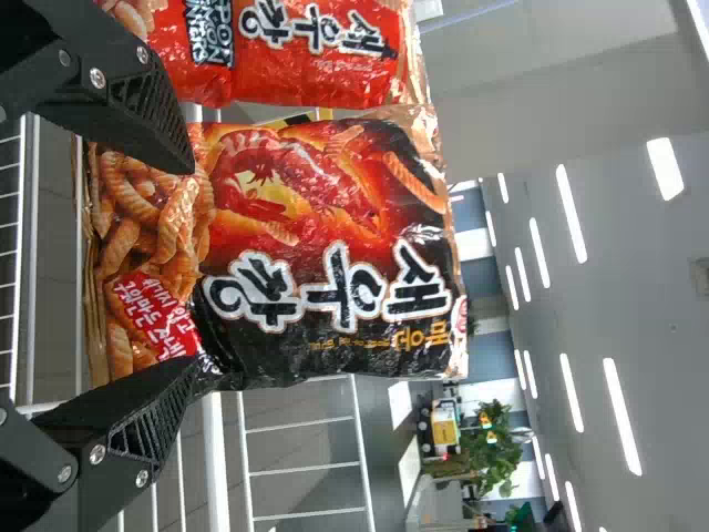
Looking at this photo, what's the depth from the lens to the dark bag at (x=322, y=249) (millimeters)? 226mm.
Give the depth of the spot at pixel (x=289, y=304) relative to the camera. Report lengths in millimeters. 223mm.
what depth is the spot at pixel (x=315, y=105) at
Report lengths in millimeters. 289mm.
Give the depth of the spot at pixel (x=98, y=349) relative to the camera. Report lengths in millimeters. 201mm.
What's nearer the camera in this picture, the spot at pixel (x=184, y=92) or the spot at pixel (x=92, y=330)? The spot at pixel (x=92, y=330).
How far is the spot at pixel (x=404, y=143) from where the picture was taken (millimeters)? 251mm.
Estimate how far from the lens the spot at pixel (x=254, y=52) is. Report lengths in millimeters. 266mm.
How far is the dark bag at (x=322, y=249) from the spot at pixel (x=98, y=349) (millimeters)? 116mm.
